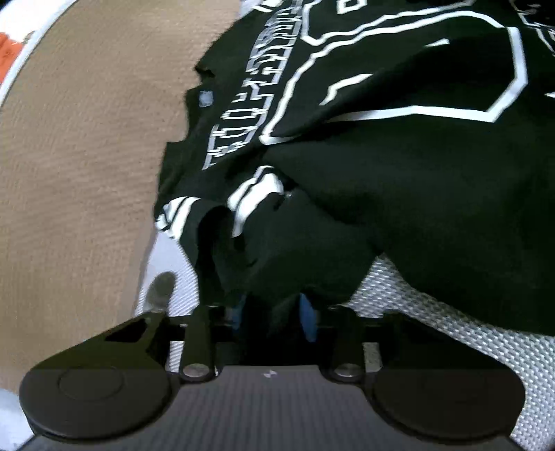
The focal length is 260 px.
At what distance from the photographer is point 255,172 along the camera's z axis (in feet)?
0.759

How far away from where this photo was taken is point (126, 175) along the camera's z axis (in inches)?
15.52

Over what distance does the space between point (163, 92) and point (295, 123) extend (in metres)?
0.345

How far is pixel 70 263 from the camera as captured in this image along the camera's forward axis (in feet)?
1.171

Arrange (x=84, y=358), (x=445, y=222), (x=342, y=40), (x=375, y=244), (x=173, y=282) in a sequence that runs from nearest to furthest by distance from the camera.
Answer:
1. (x=84, y=358)
2. (x=445, y=222)
3. (x=375, y=244)
4. (x=342, y=40)
5. (x=173, y=282)

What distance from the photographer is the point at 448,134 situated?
0.125 m

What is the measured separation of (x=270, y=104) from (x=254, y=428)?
0.949 ft

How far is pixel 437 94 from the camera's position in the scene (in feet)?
0.438

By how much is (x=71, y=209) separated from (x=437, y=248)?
499 millimetres

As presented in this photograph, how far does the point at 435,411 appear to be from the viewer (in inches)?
1.54

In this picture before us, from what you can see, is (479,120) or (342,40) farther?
(342,40)

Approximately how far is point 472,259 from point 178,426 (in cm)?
13.0

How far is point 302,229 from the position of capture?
0.169 m

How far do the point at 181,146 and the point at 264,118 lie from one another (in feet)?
0.586

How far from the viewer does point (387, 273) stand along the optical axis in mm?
143

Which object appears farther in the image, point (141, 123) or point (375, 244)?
point (141, 123)

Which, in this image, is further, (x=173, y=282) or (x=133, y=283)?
(x=133, y=283)

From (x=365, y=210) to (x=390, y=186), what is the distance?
0.021 meters

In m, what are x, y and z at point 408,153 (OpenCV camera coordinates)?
(0.082, -0.050, 0.141)

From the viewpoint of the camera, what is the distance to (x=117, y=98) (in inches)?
14.22

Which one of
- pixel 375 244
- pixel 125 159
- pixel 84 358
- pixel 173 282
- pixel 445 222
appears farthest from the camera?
pixel 125 159

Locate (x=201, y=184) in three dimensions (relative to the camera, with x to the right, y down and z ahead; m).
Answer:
(-0.092, -0.062, 0.308)

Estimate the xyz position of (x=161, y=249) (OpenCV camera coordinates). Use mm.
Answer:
(-174, 23, 370)
